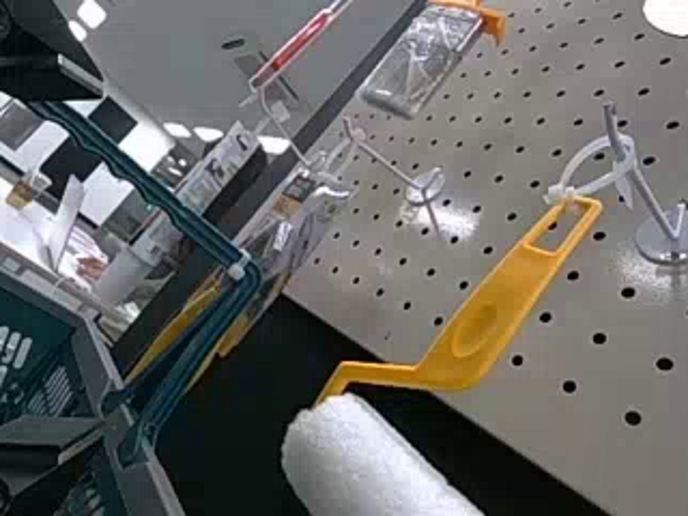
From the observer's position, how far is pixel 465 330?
17.6cm

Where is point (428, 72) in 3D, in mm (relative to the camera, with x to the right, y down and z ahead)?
(58, -128, 322)

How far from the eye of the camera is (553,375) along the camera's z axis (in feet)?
0.803

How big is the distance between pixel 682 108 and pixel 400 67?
0.176m

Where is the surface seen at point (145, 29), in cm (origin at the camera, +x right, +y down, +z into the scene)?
(-157.5, -181.4, 359.4)

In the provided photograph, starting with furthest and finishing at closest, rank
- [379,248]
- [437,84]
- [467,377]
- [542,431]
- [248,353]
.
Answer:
[248,353] > [379,248] > [437,84] > [542,431] > [467,377]

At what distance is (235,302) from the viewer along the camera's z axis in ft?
0.825

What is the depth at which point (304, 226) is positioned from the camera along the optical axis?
11.83 inches

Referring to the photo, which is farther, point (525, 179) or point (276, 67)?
point (276, 67)

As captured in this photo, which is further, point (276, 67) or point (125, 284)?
point (276, 67)

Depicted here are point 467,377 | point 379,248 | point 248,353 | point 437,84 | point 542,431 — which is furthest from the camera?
point 248,353

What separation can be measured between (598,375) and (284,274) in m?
0.185

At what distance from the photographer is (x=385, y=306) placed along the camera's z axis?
34.4 cm

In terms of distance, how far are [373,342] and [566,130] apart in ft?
0.674

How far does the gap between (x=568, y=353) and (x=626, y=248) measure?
0.226ft

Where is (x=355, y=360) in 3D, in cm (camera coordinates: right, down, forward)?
(0.9, 7.8, 35.8)

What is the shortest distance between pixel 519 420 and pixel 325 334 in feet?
0.618

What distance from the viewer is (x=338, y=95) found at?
64.8 cm

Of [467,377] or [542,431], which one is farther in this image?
[542,431]

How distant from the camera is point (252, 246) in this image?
30.7 centimetres

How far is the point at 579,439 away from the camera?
0.221 meters

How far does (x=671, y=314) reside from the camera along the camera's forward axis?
229mm

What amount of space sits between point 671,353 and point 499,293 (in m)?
0.107
